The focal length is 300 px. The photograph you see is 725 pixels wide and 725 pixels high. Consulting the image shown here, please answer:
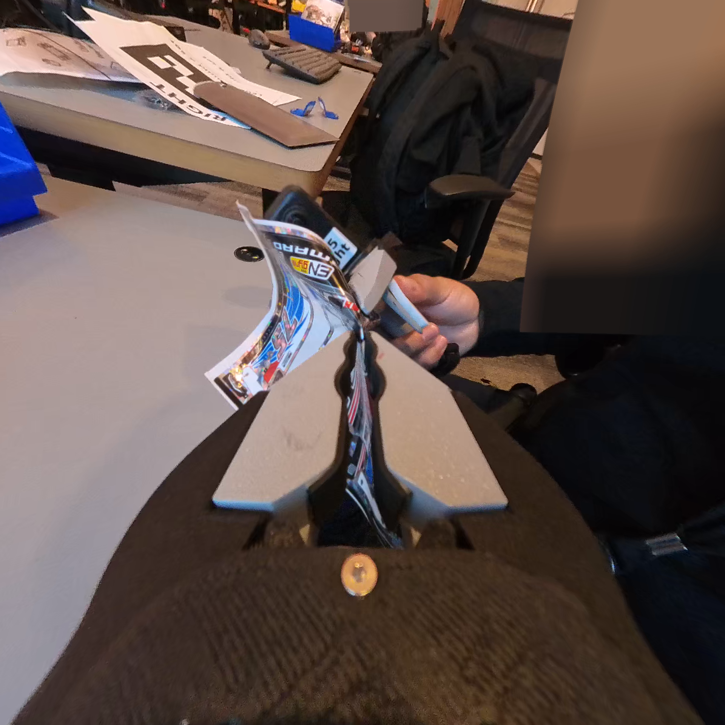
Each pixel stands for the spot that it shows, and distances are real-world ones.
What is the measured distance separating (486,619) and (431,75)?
1005 millimetres

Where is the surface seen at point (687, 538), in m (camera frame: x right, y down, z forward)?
(0.161, 0.088, 0.151)

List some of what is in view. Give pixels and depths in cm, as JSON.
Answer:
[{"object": "grey table", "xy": [117, 313], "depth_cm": 26.6}, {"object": "keyboard", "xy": [304, 63], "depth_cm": 80.2}, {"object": "glossy sticker sheet", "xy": [290, 313], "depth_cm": 16.1}]

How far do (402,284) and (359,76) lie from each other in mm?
1271

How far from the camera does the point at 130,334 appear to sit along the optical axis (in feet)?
0.836

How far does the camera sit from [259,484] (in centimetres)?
6.8

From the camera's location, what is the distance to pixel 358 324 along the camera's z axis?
0.462 ft

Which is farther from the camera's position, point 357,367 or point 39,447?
point 39,447

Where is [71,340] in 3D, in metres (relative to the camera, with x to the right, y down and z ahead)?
(-0.229, -0.018, 0.240)

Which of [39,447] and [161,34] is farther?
[161,34]

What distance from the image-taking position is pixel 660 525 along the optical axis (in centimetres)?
16.4

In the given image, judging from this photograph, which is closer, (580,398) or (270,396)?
(270,396)

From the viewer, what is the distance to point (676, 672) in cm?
14.8

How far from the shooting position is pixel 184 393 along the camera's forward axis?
230 mm

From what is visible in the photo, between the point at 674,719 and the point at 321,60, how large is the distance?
130.8 centimetres

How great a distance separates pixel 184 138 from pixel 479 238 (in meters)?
0.832

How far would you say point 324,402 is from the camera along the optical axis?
0.298 feet

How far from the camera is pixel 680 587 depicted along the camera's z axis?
0.152m
